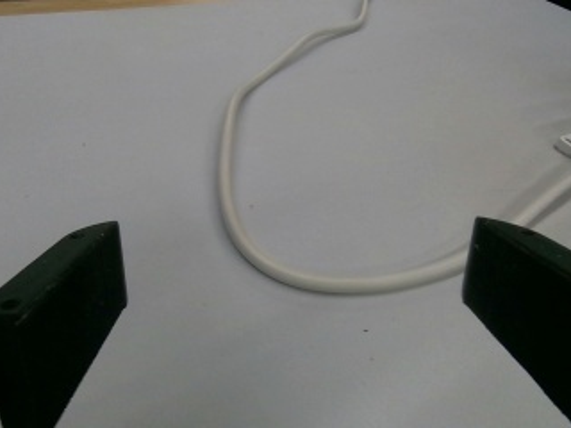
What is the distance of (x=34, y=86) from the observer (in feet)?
0.900

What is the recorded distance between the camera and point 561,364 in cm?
7.5

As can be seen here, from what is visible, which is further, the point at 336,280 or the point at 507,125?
the point at 507,125

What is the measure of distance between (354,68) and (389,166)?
138 mm

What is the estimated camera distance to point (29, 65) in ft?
0.963

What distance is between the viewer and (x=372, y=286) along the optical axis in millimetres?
194

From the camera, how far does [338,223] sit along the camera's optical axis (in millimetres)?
223

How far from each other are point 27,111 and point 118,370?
0.667 feet

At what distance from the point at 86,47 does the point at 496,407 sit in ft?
1.249

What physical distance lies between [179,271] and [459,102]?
0.280 meters

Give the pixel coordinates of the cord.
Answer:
(243, 245)

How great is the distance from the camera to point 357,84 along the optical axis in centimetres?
33.9

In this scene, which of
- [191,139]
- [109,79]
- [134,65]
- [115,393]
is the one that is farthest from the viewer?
[134,65]

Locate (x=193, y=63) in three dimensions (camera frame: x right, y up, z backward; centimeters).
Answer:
(-8.0, 13.1, -32.9)

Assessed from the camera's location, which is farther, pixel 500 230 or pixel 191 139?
pixel 191 139

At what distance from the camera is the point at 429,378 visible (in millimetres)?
168

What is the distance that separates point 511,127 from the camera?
0.323 m

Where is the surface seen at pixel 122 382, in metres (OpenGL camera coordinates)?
(-0.064, -0.066, -0.147)
